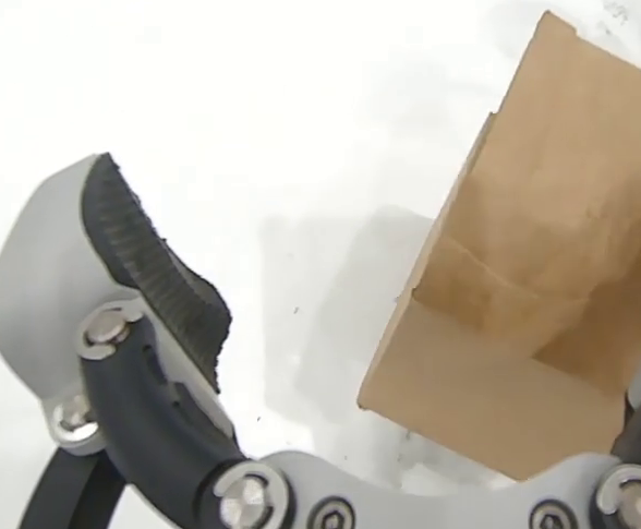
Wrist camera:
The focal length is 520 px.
camera to the point at (475, 514) distance pls

61 mm

Compute the depth of the point at (409, 84) in camera coordinates.

244 mm

Next, the distance between the carton located at (600, 196) and the point at (539, 208).

15 mm

what's the real distance the point at (409, 84) to the point at (81, 466)

207 mm

